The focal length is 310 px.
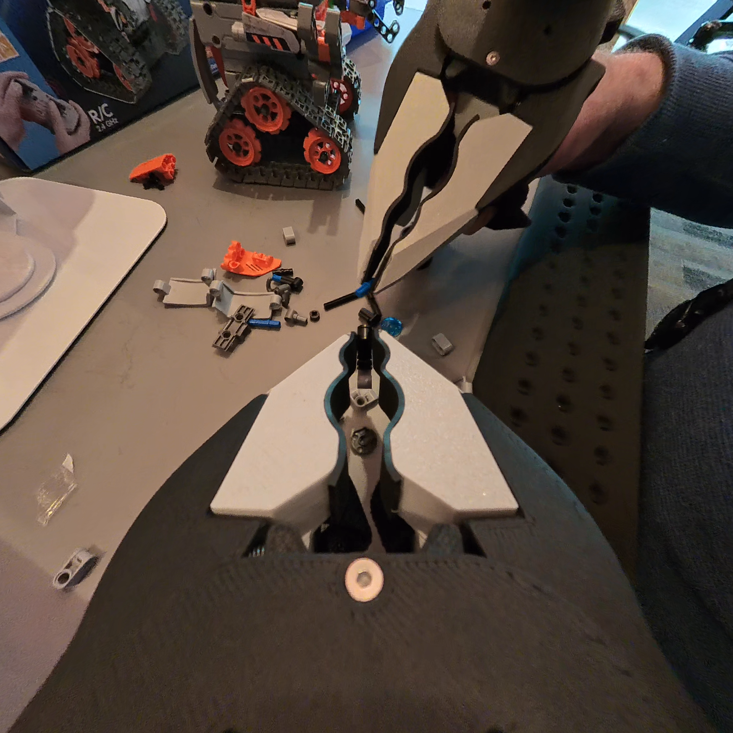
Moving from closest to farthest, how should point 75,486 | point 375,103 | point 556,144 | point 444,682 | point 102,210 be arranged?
point 444,682, point 556,144, point 75,486, point 102,210, point 375,103

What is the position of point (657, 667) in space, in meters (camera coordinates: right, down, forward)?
(0.041, 0.043, 0.044)

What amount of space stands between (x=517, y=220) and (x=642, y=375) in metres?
0.13

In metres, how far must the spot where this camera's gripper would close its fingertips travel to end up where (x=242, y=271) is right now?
0.14

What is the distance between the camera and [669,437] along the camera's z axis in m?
0.17

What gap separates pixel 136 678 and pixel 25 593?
18.4 cm

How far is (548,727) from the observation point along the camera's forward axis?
36mm

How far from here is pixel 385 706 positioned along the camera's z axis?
38mm

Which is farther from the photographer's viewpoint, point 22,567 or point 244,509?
point 22,567

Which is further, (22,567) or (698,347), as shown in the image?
(698,347)

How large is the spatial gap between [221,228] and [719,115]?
13.90 inches

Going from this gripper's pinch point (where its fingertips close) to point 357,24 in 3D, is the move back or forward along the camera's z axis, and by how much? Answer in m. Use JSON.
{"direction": "forward", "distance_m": 0.126}

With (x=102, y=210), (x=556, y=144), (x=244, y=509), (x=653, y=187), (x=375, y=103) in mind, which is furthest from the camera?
(x=375, y=103)

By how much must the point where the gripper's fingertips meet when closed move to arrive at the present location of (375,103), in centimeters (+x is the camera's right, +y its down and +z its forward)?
(1.0, -30.6, 22.5)

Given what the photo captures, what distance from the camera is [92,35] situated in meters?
0.28

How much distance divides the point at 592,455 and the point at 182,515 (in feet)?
0.64

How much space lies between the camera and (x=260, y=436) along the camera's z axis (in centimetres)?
8.0

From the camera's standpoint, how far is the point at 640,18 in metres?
2.60

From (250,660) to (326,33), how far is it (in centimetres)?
27.6

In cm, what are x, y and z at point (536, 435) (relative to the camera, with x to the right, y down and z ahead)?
(9.5, 3.9, 17.3)

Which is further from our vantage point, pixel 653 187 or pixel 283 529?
pixel 653 187

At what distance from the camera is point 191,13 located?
0.33 metres

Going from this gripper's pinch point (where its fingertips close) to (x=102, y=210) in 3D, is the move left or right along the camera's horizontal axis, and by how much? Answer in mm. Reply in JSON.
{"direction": "left", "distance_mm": 227}

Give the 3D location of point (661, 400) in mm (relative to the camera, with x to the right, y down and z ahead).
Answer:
(172, 20, 180)

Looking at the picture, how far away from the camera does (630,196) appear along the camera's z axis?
244 millimetres

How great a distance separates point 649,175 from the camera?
0.719 ft

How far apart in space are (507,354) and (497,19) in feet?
0.53
